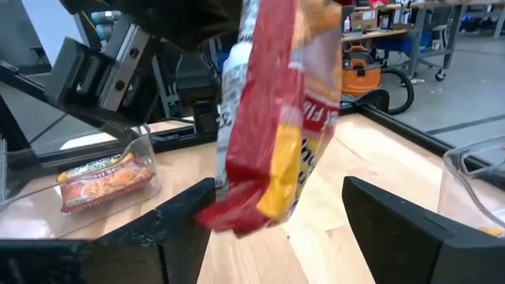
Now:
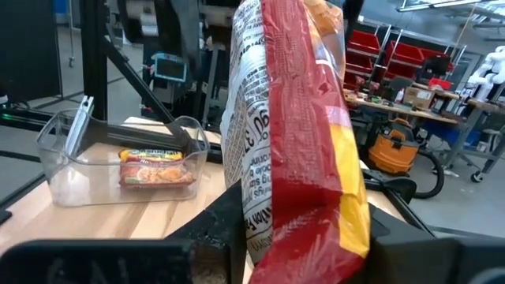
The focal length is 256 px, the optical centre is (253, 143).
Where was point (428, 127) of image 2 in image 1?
[383, 45]
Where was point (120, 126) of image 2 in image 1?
[56, 152]
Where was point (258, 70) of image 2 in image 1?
moved
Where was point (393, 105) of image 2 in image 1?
[344, 35]
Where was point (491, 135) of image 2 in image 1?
[441, 31]
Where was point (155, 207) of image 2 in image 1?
[116, 219]
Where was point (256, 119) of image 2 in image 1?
moved
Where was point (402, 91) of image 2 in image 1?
[347, 19]
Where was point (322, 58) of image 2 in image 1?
moved
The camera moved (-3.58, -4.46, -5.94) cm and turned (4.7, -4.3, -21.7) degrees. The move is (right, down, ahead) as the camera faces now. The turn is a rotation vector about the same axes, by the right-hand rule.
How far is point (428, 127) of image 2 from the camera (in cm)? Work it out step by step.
Same point in image 1: (383, 45)
Lens distortion: small
With the camera's turn undone = (383, 45) rotated by (-4.7, 4.3, 21.7) degrees = (429, 123)
Shift in y = 123 − 127 = -4 px, too small to triangulate
Depth ≈ 326.4 cm
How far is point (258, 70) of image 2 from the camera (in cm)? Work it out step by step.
Same point in image 1: it moved, so can't triangulate
Depth ≈ 8.0 cm
